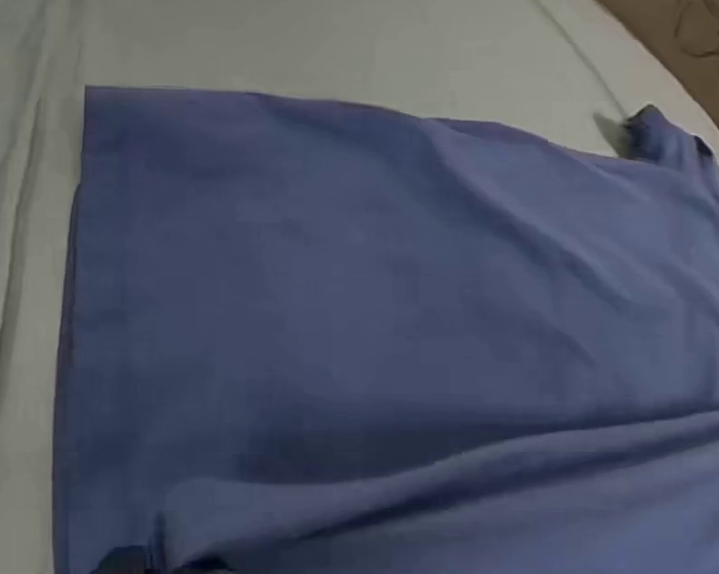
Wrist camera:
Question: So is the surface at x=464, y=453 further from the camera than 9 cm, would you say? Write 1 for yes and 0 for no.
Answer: 1

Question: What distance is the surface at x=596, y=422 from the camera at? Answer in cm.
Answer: About 23.8 cm.

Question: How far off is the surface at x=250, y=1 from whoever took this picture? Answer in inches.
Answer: About 13.7 in.

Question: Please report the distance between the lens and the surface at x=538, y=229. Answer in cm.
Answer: About 28.3 cm.

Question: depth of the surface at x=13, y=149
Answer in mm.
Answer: About 200 mm.

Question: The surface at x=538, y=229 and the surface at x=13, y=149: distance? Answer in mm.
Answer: About 271 mm.

